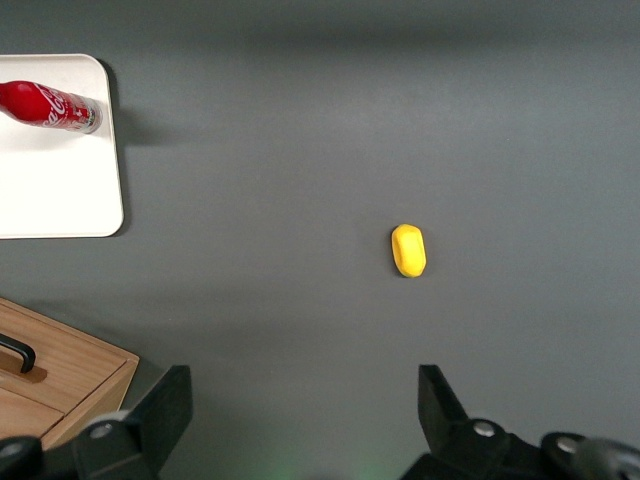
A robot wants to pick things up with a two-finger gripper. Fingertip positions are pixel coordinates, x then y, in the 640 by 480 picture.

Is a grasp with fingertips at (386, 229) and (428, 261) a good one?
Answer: Yes

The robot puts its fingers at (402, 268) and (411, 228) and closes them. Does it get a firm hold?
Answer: No

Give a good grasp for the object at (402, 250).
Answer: [[386, 252], [427, 245]]

